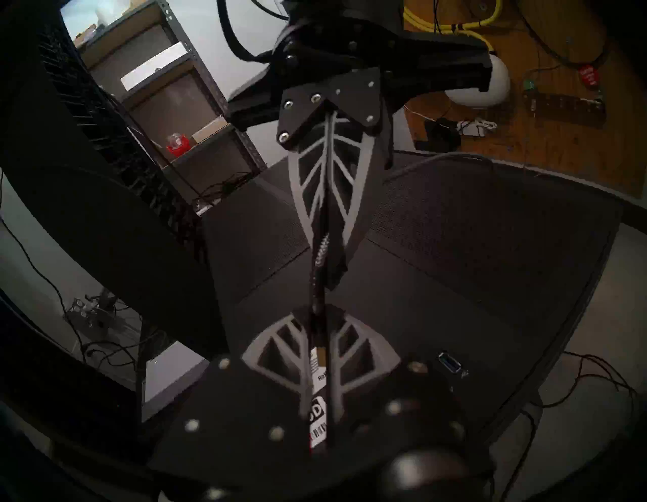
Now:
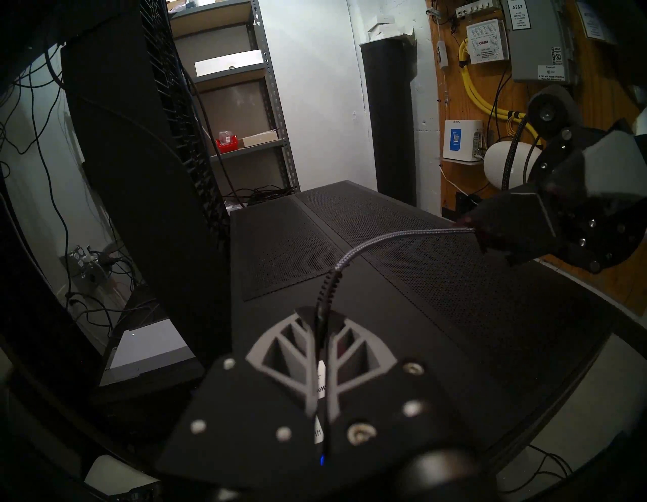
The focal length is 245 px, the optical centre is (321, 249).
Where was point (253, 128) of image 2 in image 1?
[200, 121]
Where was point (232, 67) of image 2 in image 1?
[157, 69]
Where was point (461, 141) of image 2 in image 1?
hidden
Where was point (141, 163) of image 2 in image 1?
[89, 204]
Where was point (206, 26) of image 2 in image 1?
[121, 40]
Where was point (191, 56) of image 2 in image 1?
[116, 73]
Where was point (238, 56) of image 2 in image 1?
[160, 56]
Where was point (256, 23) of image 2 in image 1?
[168, 18]
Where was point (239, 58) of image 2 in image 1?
[162, 57]
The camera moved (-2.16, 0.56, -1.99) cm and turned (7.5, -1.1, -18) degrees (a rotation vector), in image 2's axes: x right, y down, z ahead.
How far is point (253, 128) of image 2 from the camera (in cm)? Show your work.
Match in image 1: (200, 121)
Lens distortion: too large to triangulate
Depth by eye ≈ 151.0 cm
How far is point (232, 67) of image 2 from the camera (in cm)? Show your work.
Match in image 1: (157, 69)
Lens distortion: too large to triangulate
Depth by eye ≈ 110.3 cm
